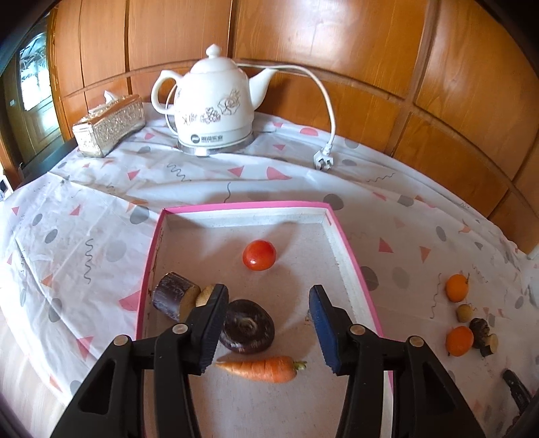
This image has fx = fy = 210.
> how wide the red tomato at (259, 254) is? (Unit: cm)
3.0
> How much distance lies between the dark round fruit at (248, 332) and the cut dark cylinder at (175, 295), point to point? (Unit: cm)
5.9
> Depth-wise, the red tomato at (259, 254) or the cut dark cylinder at (175, 295): which comes first?
cut dark cylinder
